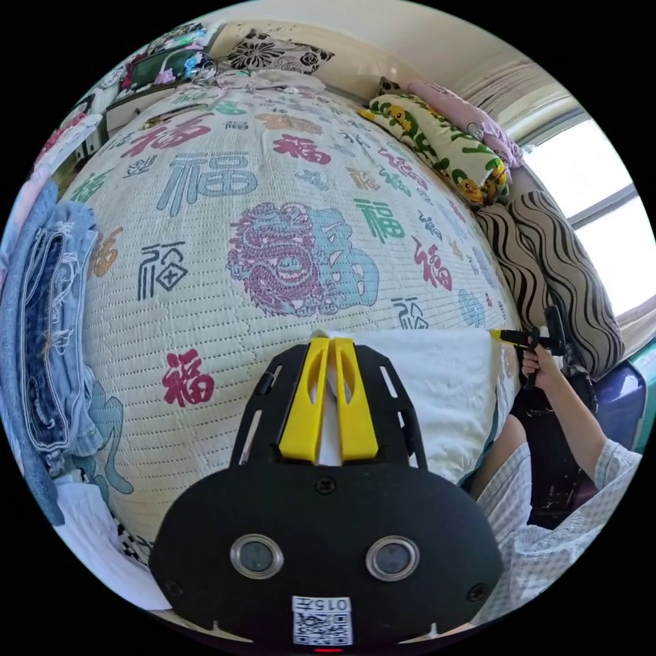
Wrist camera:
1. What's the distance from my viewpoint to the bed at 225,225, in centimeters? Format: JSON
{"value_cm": 14.6}
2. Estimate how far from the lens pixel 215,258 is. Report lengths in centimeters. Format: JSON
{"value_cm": 13.6}
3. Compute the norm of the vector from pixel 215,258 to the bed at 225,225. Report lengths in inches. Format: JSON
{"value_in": 1.6}
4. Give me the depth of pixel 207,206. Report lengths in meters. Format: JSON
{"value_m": 0.142}
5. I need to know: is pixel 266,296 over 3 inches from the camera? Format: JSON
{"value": true}
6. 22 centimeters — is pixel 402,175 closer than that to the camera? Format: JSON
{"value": false}
